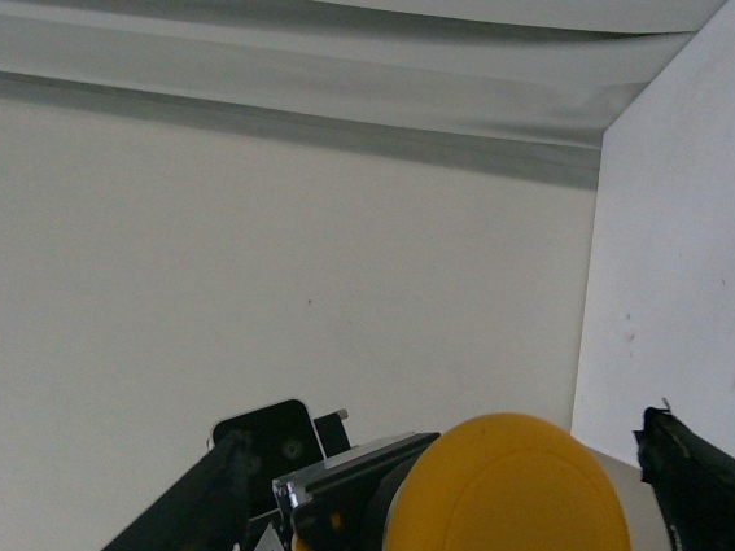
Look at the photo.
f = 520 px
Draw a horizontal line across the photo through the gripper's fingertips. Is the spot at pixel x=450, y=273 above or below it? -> above
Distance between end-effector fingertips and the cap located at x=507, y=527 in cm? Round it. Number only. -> 3
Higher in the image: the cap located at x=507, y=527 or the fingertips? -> the fingertips
